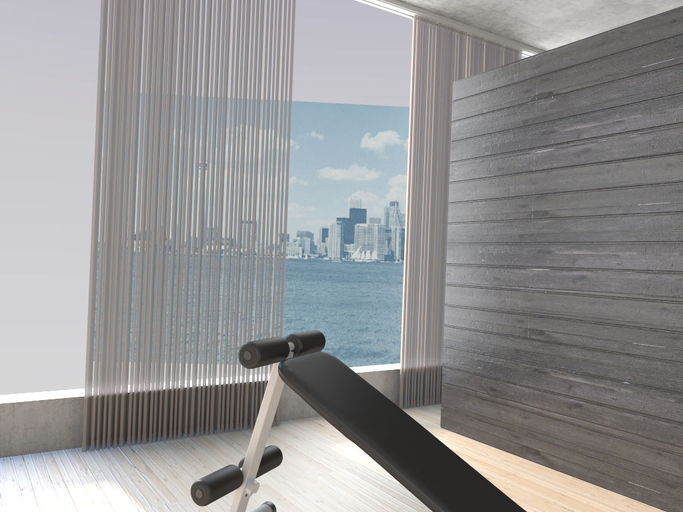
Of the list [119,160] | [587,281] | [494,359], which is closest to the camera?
[587,281]

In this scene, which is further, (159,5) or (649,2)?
(649,2)

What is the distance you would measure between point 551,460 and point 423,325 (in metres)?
1.40

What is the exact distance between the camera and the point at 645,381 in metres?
2.59

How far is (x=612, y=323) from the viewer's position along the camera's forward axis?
2.73 m

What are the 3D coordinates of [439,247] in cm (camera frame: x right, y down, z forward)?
(70, -6, 424)

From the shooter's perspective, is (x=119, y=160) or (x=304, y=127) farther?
(x=304, y=127)

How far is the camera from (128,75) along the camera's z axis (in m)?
3.10

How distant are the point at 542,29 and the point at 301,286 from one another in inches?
1135

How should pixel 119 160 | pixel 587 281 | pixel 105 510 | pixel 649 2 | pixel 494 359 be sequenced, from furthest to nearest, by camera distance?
pixel 649 2
pixel 494 359
pixel 119 160
pixel 587 281
pixel 105 510

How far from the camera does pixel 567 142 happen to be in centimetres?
297

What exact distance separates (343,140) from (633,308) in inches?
1222

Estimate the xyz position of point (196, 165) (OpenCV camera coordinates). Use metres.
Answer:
(-0.80, -0.50, 3.26)

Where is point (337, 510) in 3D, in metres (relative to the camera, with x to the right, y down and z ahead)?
(-0.02, 1.03, 2.38)

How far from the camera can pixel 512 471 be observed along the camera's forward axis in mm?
2913

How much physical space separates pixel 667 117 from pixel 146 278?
8.53ft

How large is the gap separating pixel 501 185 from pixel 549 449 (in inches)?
55.9

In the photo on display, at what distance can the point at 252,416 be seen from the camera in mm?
3462

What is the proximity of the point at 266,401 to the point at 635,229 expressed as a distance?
71.3 inches

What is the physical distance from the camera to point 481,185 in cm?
344

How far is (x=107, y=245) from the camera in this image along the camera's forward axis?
9.91 ft

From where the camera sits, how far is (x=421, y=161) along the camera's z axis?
4167 mm

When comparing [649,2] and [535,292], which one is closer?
[535,292]
